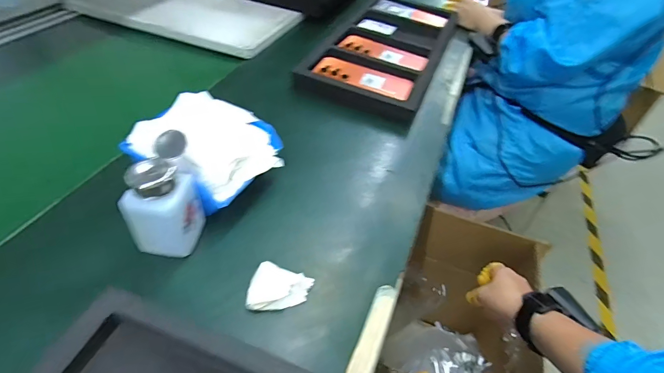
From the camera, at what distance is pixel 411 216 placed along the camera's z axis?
18.36 inches

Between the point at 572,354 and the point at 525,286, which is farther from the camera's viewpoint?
the point at 525,286

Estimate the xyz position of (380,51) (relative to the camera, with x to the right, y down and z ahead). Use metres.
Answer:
(0.100, -0.280, 0.736)

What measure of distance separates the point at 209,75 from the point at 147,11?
0.217 meters

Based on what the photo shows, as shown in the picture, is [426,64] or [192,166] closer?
[192,166]

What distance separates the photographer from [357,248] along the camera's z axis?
0.473m

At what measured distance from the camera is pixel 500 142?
86.4 centimetres

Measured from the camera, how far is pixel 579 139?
0.816 metres

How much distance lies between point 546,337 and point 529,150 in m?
0.573

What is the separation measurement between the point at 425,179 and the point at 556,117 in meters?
0.522

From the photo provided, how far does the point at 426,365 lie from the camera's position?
31.42 inches

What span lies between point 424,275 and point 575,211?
2.958ft

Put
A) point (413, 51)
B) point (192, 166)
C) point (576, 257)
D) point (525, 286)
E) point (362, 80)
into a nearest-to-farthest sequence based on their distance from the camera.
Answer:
point (192, 166) < point (525, 286) < point (362, 80) < point (413, 51) < point (576, 257)

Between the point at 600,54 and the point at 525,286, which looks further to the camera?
the point at 600,54

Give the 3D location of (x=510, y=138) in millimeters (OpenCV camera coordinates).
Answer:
(429, -115, 855)

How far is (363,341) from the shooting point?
13.32 inches

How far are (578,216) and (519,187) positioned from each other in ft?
2.387

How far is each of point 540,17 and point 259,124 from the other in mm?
660

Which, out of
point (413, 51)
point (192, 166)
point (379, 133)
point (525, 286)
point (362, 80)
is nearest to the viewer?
point (192, 166)

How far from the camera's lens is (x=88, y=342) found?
28.2 cm

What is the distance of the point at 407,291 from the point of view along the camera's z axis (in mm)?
982

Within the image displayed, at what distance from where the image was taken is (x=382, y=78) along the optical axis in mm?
652

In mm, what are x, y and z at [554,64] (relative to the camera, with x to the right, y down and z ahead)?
(428, -235, 682)
